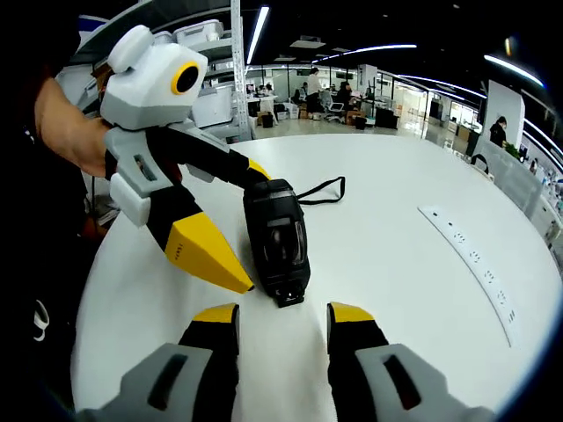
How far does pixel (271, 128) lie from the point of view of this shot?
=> 365.0 centimetres
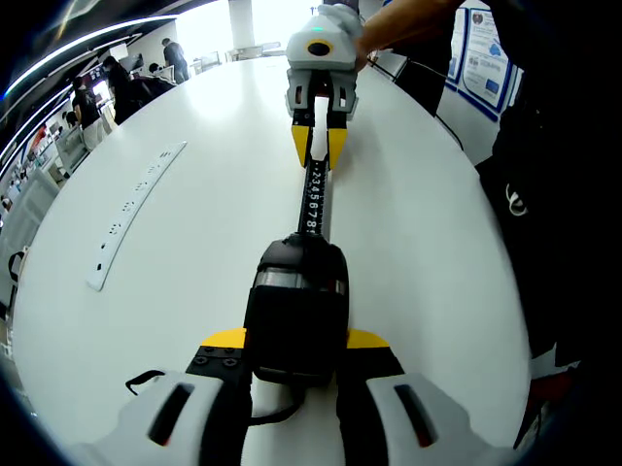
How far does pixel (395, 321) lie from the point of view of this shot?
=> 14.7 centimetres
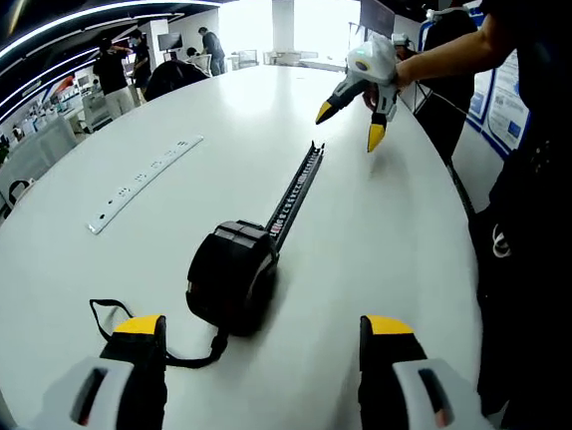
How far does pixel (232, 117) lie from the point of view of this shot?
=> 50.8 centimetres
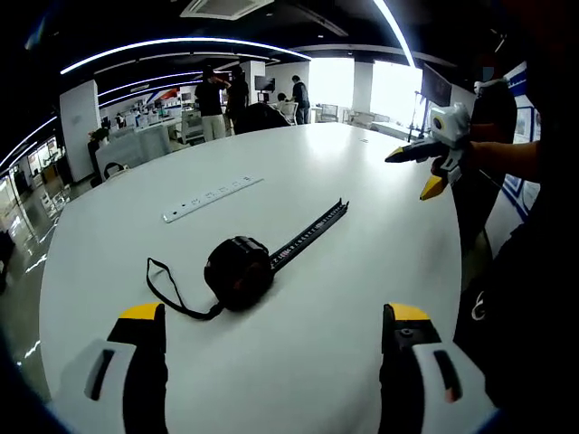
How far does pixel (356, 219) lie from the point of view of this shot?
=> 39.9 centimetres
